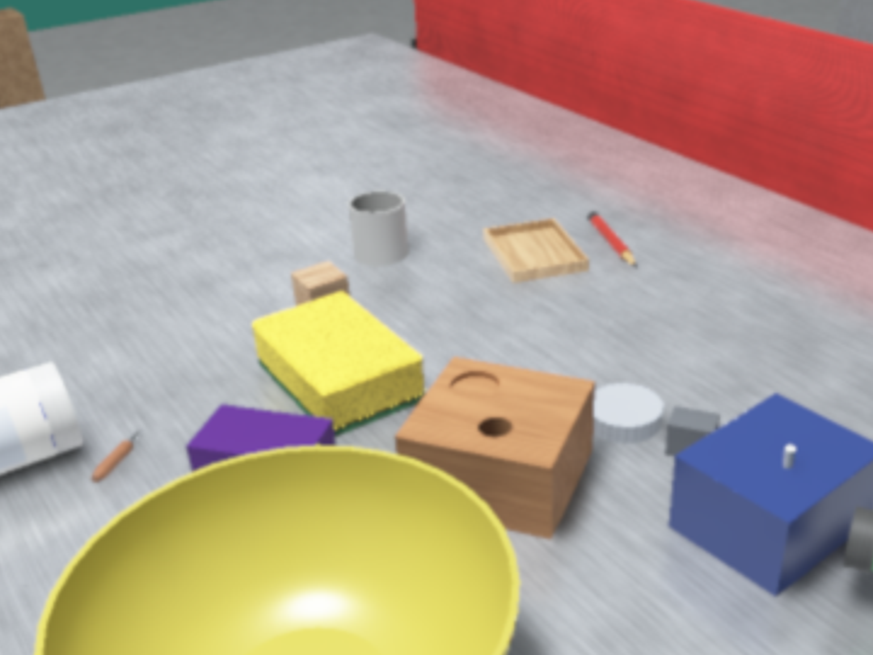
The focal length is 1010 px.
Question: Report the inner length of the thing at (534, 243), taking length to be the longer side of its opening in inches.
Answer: 3.1

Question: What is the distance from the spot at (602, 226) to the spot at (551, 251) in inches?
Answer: 2.1

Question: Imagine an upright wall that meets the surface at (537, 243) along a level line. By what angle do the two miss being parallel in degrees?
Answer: 89

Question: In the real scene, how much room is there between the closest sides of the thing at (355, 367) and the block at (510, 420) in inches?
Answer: 1.2

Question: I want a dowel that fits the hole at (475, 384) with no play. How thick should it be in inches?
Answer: 1.1

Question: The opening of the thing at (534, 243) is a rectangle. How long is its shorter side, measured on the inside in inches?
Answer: 2.3

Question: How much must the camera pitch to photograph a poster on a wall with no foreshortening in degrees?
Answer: 30

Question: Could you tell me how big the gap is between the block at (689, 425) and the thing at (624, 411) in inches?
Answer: 0.3

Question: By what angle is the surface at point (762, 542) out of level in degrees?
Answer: 90

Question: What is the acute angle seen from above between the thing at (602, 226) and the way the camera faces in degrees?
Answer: 11

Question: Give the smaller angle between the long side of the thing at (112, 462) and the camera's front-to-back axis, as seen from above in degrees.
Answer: 21

